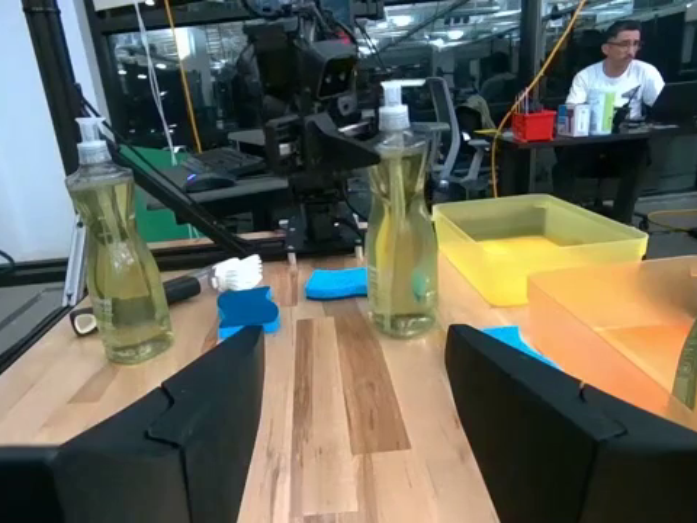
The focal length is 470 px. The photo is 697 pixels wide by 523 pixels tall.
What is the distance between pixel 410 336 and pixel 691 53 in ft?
13.295

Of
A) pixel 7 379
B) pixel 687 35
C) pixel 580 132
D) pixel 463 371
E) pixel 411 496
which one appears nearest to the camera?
pixel 463 371

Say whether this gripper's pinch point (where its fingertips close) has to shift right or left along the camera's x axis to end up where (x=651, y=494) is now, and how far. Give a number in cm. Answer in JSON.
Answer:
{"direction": "right", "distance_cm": 2.9}

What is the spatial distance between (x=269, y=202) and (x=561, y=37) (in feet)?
10.266

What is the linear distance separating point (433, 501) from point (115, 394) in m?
0.304

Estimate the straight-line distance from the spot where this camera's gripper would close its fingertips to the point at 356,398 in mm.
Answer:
314

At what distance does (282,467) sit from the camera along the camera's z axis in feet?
1.106

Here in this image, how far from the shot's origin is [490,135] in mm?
2933

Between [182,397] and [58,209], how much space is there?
4.134m

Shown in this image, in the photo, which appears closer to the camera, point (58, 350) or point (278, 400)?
point (278, 400)

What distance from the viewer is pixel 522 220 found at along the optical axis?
77.3 cm

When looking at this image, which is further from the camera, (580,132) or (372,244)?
(580,132)

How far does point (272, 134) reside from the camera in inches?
17.53

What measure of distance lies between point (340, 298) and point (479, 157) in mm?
2813

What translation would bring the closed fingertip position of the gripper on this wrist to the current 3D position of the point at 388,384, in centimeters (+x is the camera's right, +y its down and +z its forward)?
(3.2, 9.1, 31.6)

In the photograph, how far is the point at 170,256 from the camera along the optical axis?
78.4 centimetres

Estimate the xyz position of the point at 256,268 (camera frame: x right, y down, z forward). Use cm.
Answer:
(-13.4, 1.0, 67.4)

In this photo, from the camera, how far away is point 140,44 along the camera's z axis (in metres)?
3.411

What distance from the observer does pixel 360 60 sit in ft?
1.619

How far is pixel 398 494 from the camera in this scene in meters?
0.313

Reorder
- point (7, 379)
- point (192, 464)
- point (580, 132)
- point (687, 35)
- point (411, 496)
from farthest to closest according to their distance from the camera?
point (687, 35), point (580, 132), point (7, 379), point (411, 496), point (192, 464)

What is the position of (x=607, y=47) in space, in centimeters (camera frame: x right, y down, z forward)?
(156.2, -129.6, 294.3)

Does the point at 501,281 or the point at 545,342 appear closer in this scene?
the point at 545,342

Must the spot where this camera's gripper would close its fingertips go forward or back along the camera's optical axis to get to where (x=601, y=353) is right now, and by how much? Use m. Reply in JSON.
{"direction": "forward", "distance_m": 0.240}

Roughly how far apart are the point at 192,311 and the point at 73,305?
19.7 cm

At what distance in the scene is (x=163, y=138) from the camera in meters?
3.597

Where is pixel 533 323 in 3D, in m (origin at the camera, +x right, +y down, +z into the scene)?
(0.175, 0.059, 0.460)
